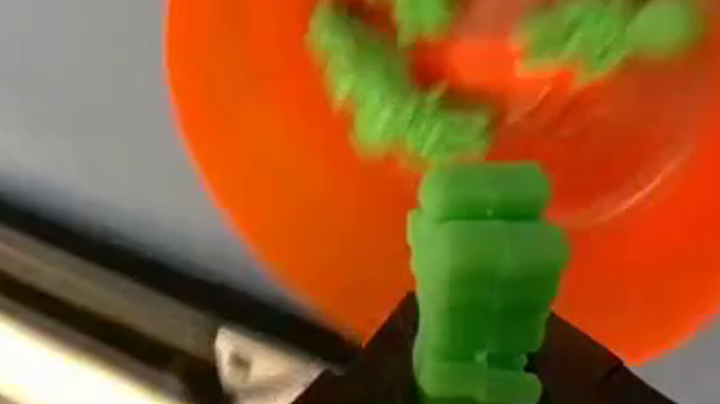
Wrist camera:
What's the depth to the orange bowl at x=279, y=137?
The camera is 174 mm from the orange bowl at x=279, y=137.

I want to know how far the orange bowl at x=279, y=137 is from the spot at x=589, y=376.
The distance is about 116 mm.

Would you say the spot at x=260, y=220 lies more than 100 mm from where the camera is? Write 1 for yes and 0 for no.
1

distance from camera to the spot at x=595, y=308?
That's 163 mm.

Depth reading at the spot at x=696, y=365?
Roughly 193 mm from the viewpoint.

